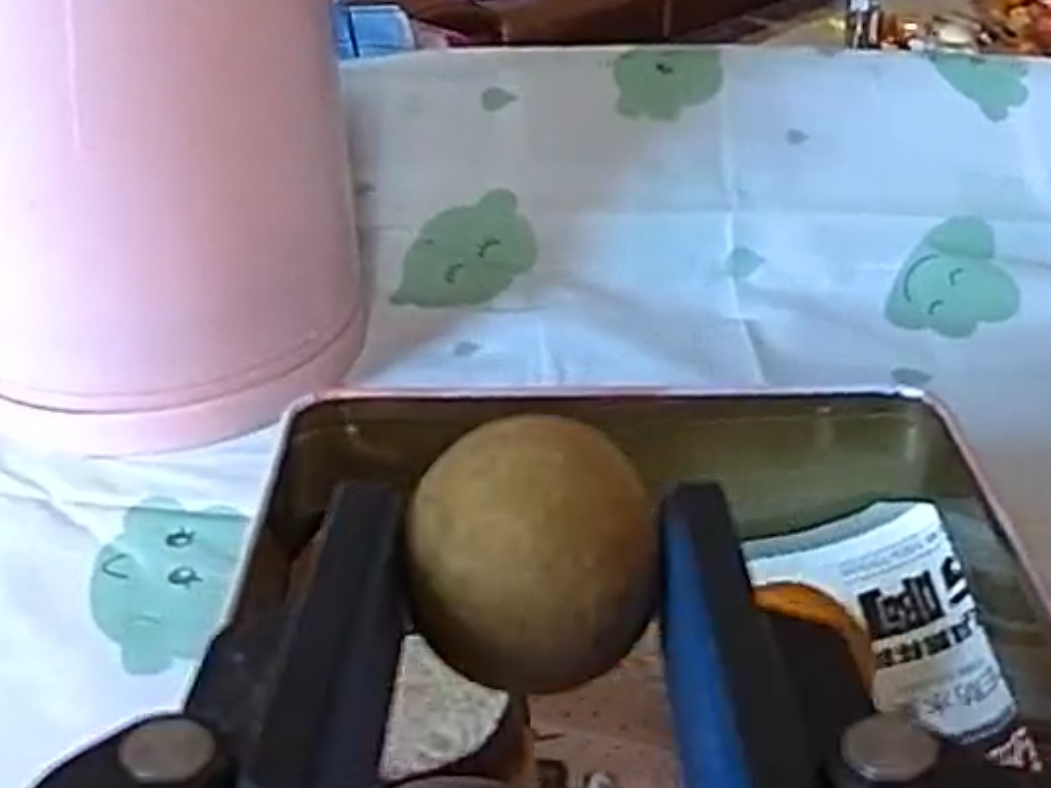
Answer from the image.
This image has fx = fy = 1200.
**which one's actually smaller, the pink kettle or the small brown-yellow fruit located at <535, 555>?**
The small brown-yellow fruit

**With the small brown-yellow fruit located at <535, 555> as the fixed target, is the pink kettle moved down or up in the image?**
Down

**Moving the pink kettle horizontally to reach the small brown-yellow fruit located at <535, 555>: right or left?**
Right

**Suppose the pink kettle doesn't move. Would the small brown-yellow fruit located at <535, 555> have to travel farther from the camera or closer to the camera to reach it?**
Farther

